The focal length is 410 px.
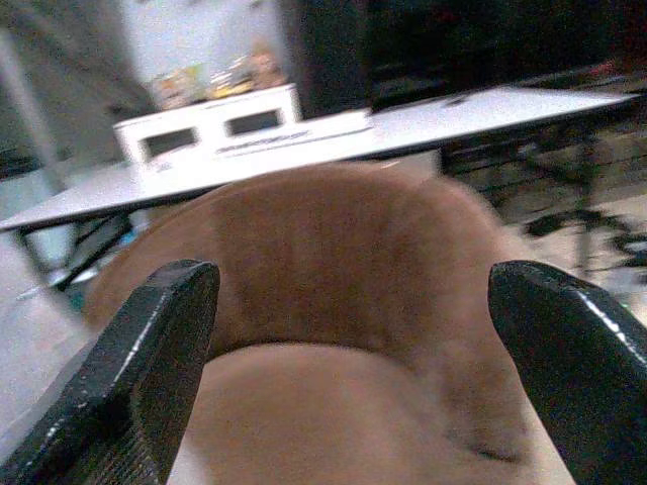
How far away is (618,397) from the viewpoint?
64 mm

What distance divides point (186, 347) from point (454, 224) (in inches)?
25.06

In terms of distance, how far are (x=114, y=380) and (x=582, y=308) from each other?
3.05 inches

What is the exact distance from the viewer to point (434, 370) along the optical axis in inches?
24.49

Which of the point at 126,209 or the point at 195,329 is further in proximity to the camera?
the point at 126,209

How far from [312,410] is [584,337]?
27.13 inches

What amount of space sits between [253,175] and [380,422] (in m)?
0.653

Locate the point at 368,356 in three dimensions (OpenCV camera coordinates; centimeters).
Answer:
(9.7, 23.8, 83.1)

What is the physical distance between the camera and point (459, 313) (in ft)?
1.909

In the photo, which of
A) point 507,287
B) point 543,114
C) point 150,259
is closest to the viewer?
point 507,287

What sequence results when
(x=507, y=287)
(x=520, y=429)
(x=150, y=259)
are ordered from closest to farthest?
(x=507, y=287) → (x=520, y=429) → (x=150, y=259)

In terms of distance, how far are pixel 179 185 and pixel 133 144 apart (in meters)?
0.697

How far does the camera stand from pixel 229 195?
94.2cm

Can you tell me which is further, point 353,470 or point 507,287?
point 353,470

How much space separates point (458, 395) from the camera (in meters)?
0.584

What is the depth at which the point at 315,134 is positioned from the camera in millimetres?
1326

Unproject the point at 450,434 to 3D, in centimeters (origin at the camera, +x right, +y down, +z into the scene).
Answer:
(20.0, 30.2, 62.9)

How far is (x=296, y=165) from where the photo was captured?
1.048 meters

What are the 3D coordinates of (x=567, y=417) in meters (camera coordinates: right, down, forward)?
(0.046, 0.033, 0.076)

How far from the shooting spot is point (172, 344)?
2.83 inches

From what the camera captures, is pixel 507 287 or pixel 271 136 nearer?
pixel 507 287

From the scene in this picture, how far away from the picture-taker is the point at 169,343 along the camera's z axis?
0.071 metres

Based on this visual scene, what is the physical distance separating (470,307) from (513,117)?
2.286 feet
